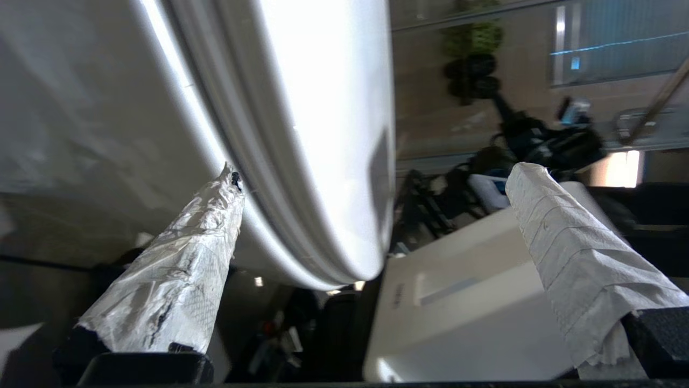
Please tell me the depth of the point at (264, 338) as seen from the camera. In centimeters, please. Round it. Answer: Roughly 50 cm from the viewpoint.
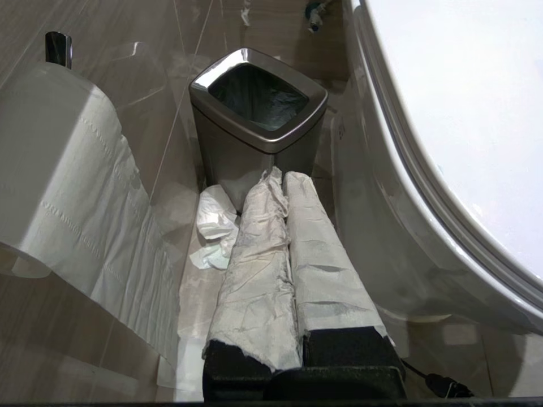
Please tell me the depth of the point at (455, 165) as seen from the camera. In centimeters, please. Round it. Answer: Roughly 38 cm from the viewpoint.
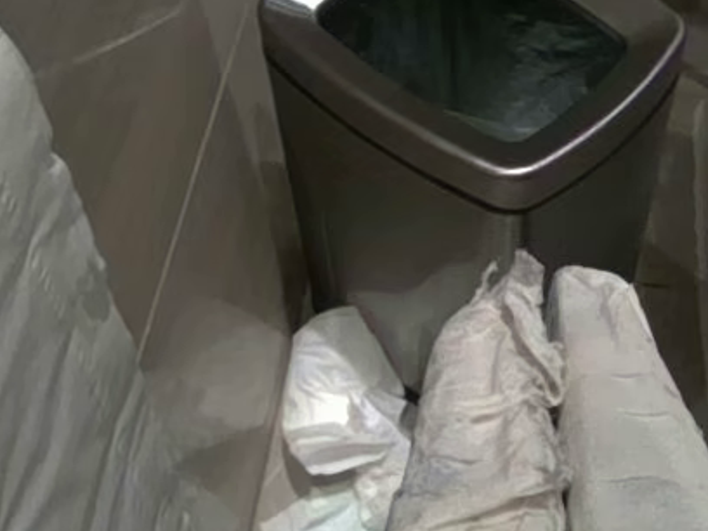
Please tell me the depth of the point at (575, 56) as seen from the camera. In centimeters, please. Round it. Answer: Roughly 70 cm from the viewpoint.
